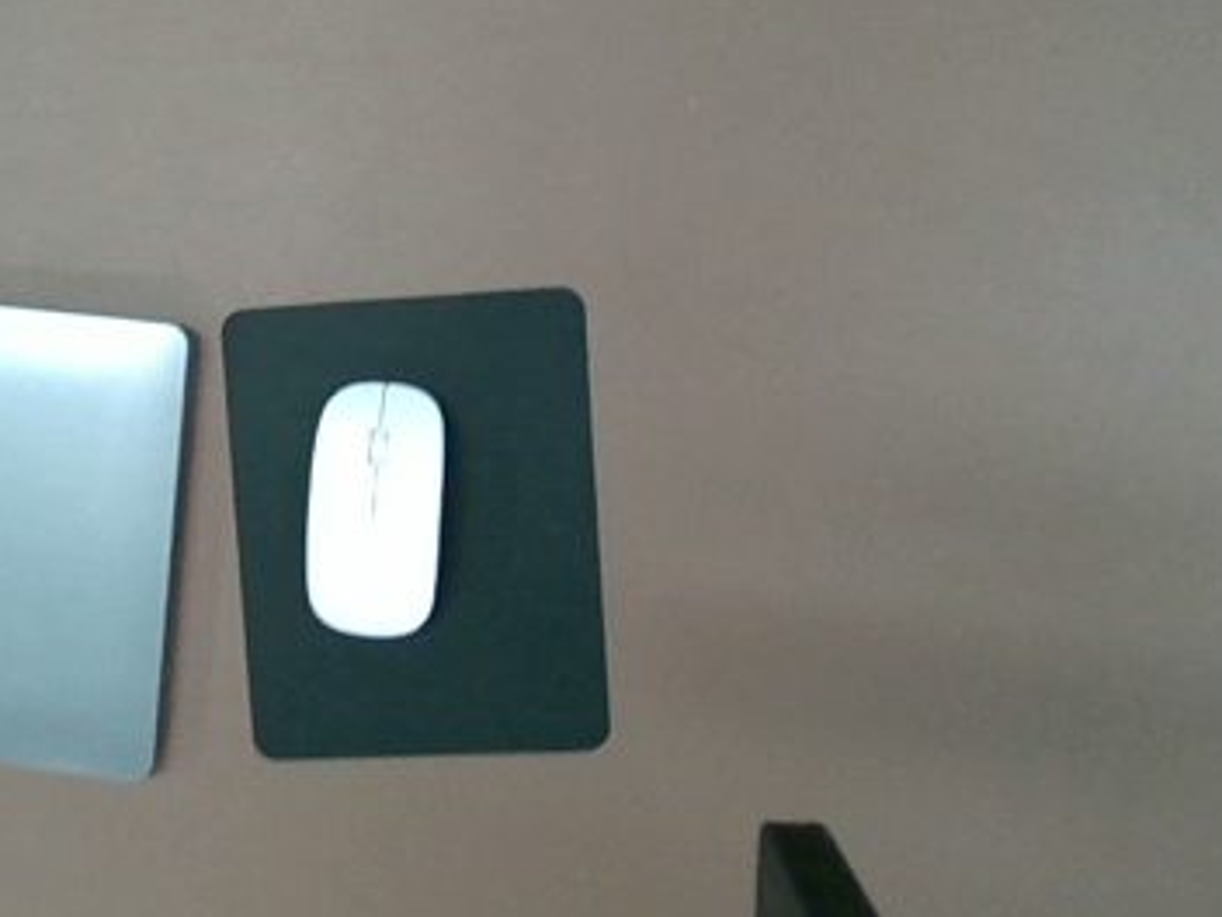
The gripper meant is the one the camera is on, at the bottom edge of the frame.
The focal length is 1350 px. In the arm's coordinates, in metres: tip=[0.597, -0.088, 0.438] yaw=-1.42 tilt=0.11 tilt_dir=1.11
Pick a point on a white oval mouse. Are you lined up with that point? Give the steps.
White oval mouse: at (373, 512)
Where the gripper would land: (513, 495)
Offset right in the picture: about -0.060 m
Offset up in the picture: about -0.004 m
Picture right, in the arm's axes = (cos(yaw), sin(yaw)) = (cos(-1.42), sin(-1.42)) = (0.150, -0.989)
Picture up, in the arm's axes = (-sin(yaw), cos(yaw)) = (0.989, 0.150)
Move = offset right * picture right + offset up * picture up = -0.060 * (0.150, -0.989) + (-0.004) * (0.989, 0.150) = (-0.013, 0.059) m
Goal = tip + move = (0.597, -0.088) + (-0.013, 0.059) = (0.584, -0.029) m
Length of the move = sqrt((-0.013)^2 + 0.059^2) = 0.060 m
Lined up (within 0.02 m)? 0.060 >= 0.02, so no
